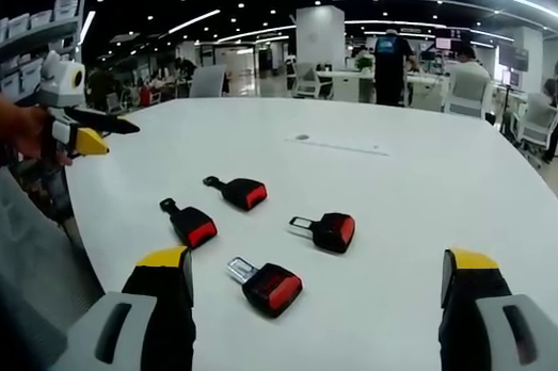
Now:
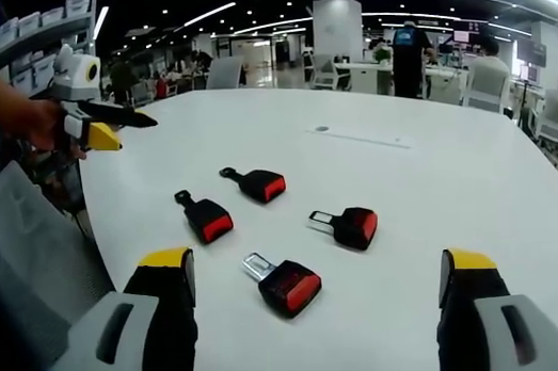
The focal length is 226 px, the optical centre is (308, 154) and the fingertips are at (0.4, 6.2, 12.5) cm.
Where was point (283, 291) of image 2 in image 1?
[265, 292]
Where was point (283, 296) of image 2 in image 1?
[266, 296]
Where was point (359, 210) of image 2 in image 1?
[336, 215]
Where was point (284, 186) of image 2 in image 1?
[265, 193]
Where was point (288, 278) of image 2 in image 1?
[270, 280]
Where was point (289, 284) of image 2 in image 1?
[271, 285]
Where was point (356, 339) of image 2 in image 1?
[337, 337]
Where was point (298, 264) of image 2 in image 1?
[279, 267]
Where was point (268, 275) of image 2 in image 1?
[251, 278]
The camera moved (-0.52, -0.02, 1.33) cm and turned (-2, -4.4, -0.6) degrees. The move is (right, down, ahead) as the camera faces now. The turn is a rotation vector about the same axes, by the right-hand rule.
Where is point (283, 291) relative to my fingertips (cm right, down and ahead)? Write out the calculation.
In image 1: (265, 292)
Lens distortion: too large to triangulate
Depth by eye ≈ 18.1 cm
Right of the camera ≈ -2.3 cm
Down from the camera ≈ 12.8 cm
From the fingertips = (right, down, depth) − fingertips = (-2.3, 12.8, 18.1) − (0.4, 6.2, 12.5) = (-2.7, 6.6, 5.6) cm
Between the fingers? no
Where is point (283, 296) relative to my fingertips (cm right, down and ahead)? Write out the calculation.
In image 1: (266, 296)
Lens distortion: too large to triangulate
Depth by eye ≈ 17.7 cm
Right of the camera ≈ -2.3 cm
Down from the camera ≈ 13.0 cm
From the fingertips = (right, down, depth) − fingertips = (-2.3, 13.0, 17.7) − (0.4, 6.2, 12.5) = (-2.7, 6.8, 5.2) cm
Between the fingers? no
